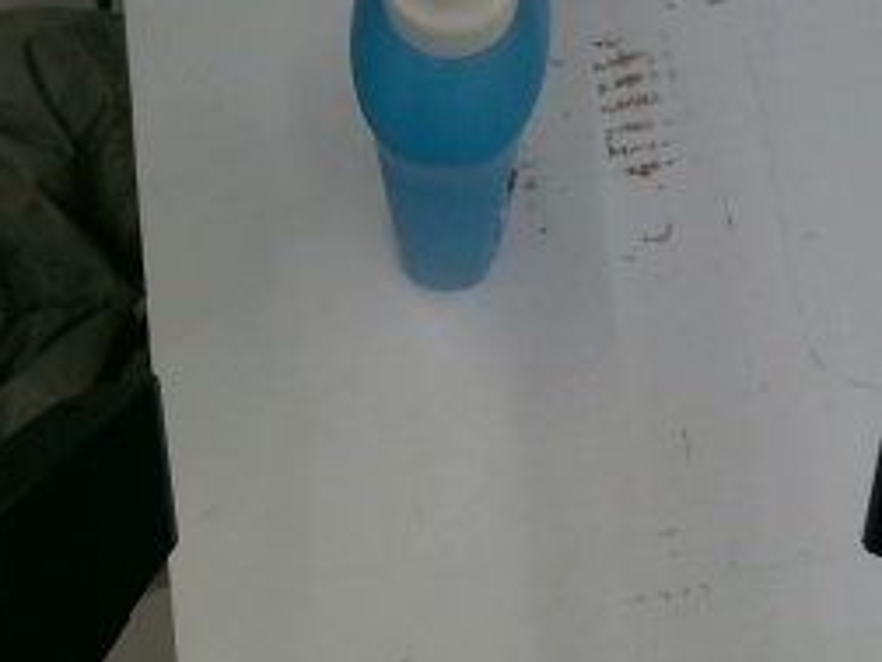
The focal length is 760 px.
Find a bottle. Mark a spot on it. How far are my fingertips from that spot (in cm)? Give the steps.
Where the fingertips would meet: pixel (506, 408), depth ≈ 11.2 cm
Bottle: pixel (449, 110), depth ≈ 19.3 cm
Forward = object depth - fingertip depth = 19.3 - 11.2 = 8.1 cm
Right of the fingertips ≈ -0.8 cm
Down from the fingertips ≈ -7.1 cm
Straight-line distance = √(forward² + right² + down²) = √(8.1² + (-0.8)² + (-7.1)²) = 10.8 cm
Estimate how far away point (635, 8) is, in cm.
37.1
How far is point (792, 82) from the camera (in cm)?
36.8
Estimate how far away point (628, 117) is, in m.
0.36
